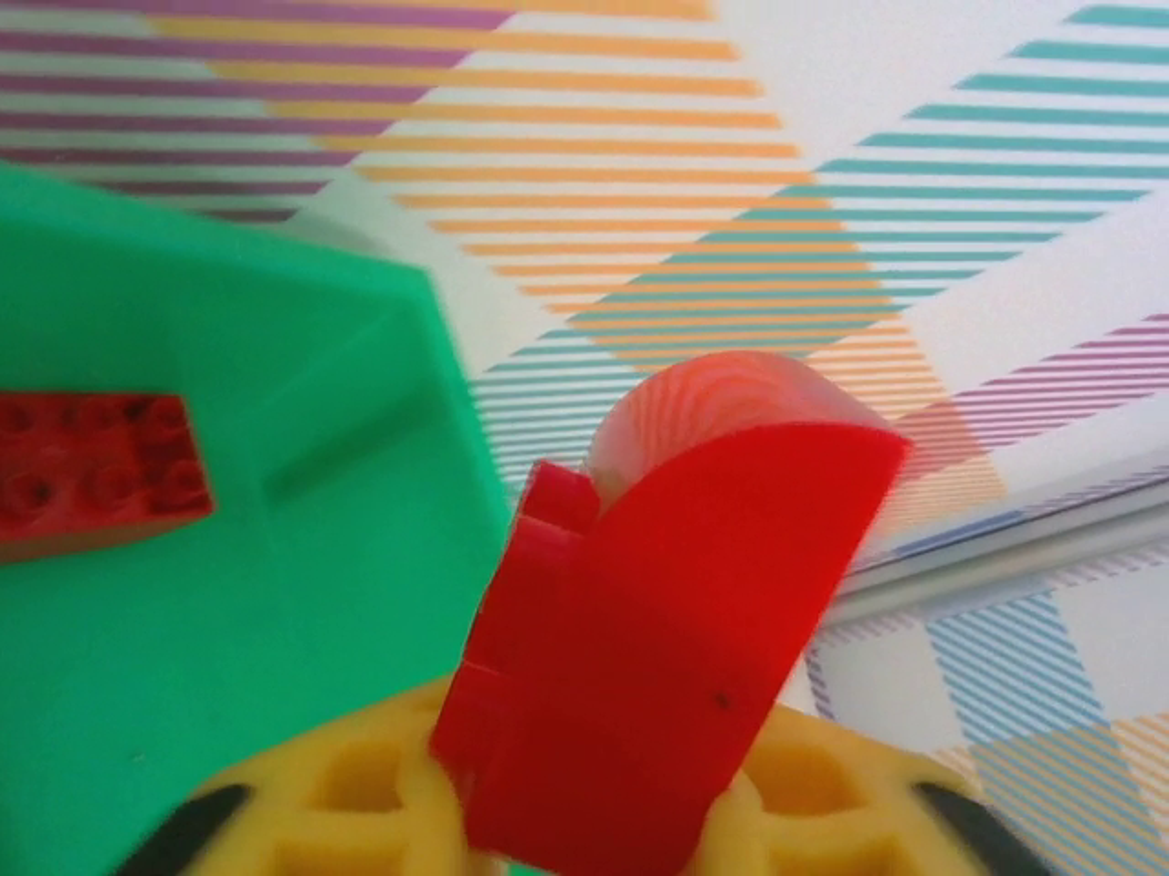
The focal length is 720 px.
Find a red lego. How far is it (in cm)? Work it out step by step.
Pixel: (99, 466)
Endpoints: (105, 393), (105, 546)
Size in the image = 546 - 393 = 153 px
Physical size ≈ 3.4 cm
Distance from the camera = focal length · physical size / size in the image = 720 · 3.4 / 153 = 16.0 cm
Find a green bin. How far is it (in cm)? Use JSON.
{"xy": [168, 656], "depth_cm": 17.0}
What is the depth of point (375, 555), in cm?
18.2
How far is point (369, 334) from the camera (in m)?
0.18
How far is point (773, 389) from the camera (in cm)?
6.7
